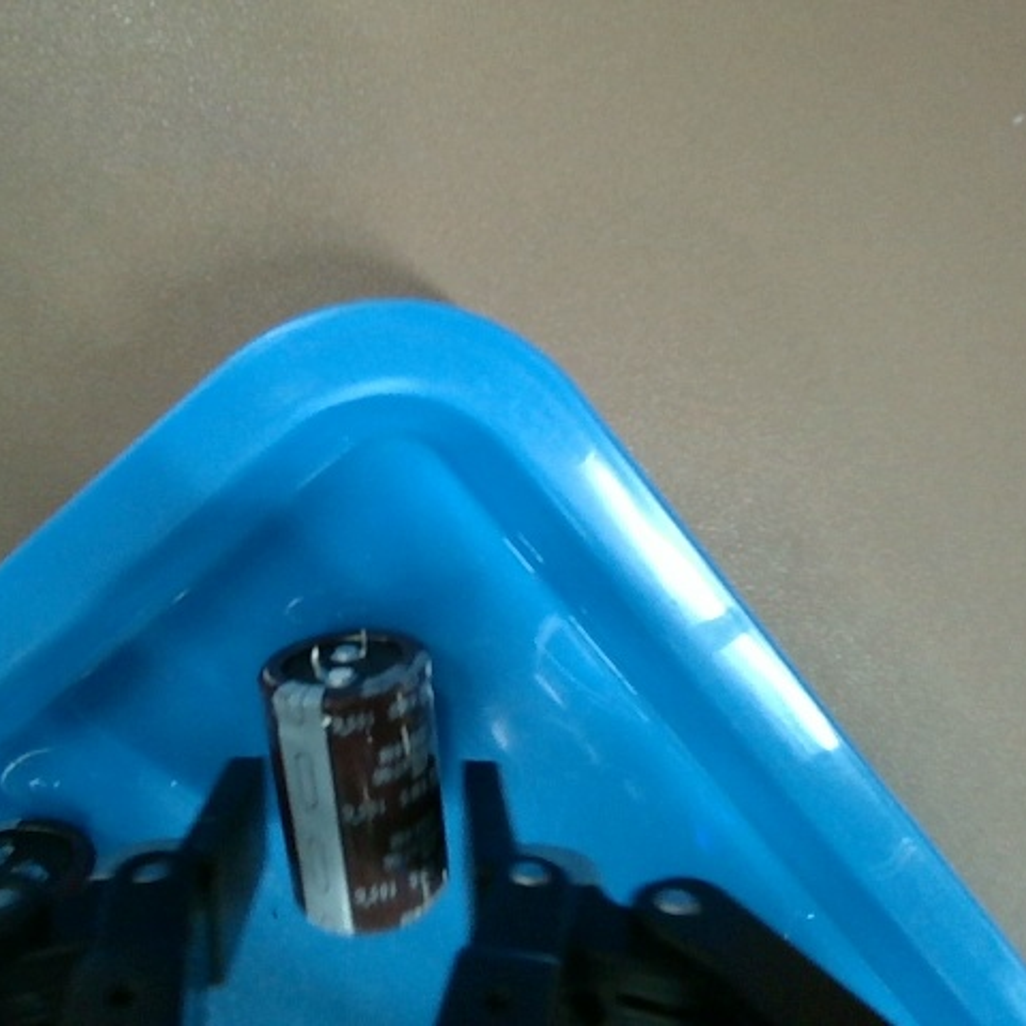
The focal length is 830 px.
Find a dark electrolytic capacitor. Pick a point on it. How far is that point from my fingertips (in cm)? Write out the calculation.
Where the fingertips would meet: pixel (361, 835), depth: about 16.4 cm
Dark electrolytic capacitor: pixel (358, 781), depth: about 13.9 cm
Ahead = object depth - fingertip depth = 13.9 - 16.4 = -2.5 cm
Right of the fingertips: about 0.1 cm
Down from the fingertips: about -1.9 cm
Straight-line distance = sqrt(ahead^2 + right^2 + down^2) = sqrt((-2.5)^2 + 0.1^2 + (-1.9)^2) = 3.1 cm
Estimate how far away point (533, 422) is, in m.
0.120
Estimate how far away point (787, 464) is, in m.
0.156
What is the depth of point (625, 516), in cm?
12.3
